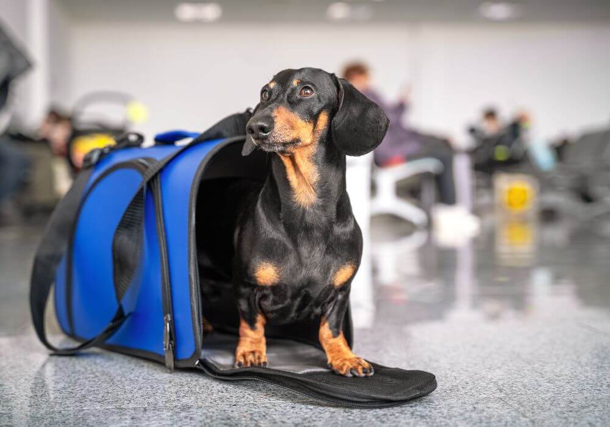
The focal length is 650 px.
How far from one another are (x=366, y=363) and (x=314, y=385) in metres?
0.18

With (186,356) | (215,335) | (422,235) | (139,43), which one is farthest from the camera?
(139,43)

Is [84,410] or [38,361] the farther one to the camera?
[38,361]

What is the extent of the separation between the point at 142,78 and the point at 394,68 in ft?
17.6

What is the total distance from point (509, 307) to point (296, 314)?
1132 millimetres

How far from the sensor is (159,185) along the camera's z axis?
165 cm

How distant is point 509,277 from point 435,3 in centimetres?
999

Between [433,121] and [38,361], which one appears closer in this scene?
[38,361]

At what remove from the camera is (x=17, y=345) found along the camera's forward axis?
72.5 inches

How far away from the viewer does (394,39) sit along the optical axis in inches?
550

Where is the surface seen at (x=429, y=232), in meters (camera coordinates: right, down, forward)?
(1.09, 0.17, 5.69)

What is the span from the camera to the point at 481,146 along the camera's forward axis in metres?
9.17

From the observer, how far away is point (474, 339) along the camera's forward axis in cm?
190

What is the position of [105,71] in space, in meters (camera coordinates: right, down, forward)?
(-4.12, -2.94, 13.45)

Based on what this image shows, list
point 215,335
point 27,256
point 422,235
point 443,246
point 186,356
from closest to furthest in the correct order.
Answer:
point 186,356, point 215,335, point 27,256, point 443,246, point 422,235

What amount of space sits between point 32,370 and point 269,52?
12736mm

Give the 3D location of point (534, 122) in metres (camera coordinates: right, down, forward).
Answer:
(5.03, -2.00, 14.26)

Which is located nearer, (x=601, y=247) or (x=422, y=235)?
(x=601, y=247)

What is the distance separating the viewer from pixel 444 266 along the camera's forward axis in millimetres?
3537

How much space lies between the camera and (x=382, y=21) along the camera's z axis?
44.5 feet

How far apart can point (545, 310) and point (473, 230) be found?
11.7 feet

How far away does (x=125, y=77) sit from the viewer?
44.5 ft

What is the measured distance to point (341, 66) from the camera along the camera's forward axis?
13.7 meters
